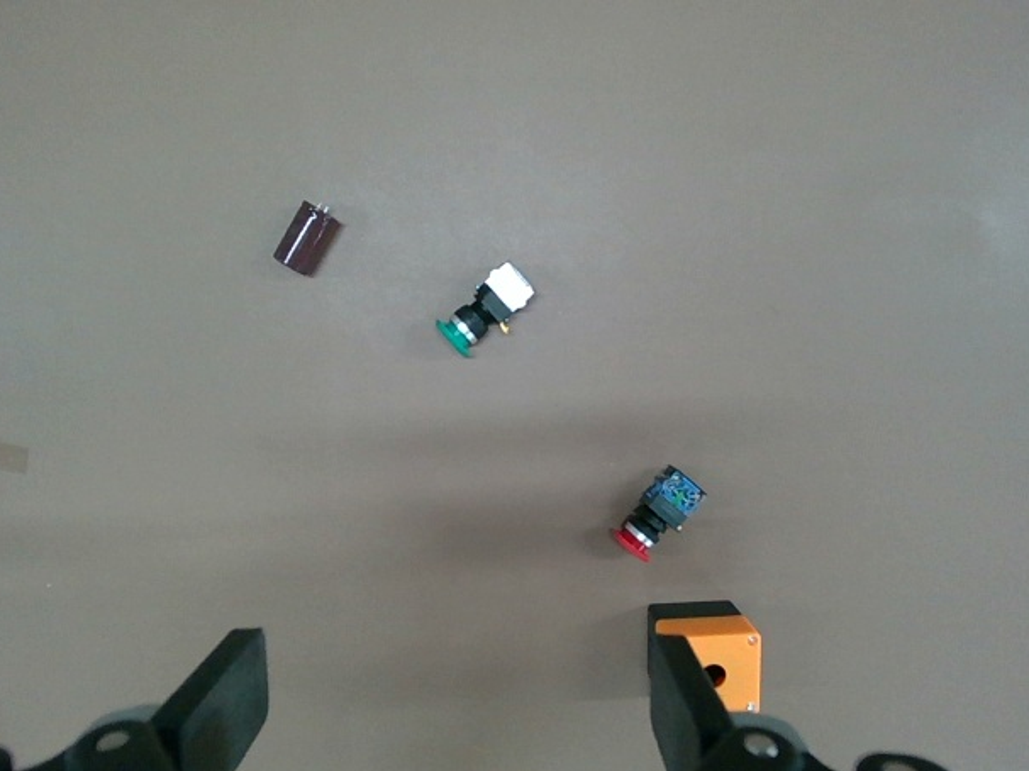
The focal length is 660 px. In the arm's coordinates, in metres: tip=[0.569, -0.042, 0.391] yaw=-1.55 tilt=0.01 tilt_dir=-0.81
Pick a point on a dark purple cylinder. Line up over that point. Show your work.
Dark purple cylinder: pixel (312, 229)
Where the gripper would land: (487, 428)
Error right in the image ≈ -0.133 m
Error up in the image ≈ 0.162 m
Image right, in the arm's axes = (cos(yaw), sin(yaw)) = (cos(-1.55), sin(-1.55)) = (0.021, -1.000)
Image up, in the arm's axes = (-sin(yaw), cos(yaw)) = (1.000, 0.021)
Move = error right × image right + error up × image up = -0.133 × (0.021, -1.000) + 0.162 × (1.000, 0.021) = (0.159, 0.136) m
Target = tip + move = (0.569, -0.042) + (0.159, 0.136) = (0.728, 0.094) m
Length of the move = √(0.159² + 0.136²) = 0.209 m
Lined up to begin with (within 0.02 m)? 0.209 ≥ 0.02, so no
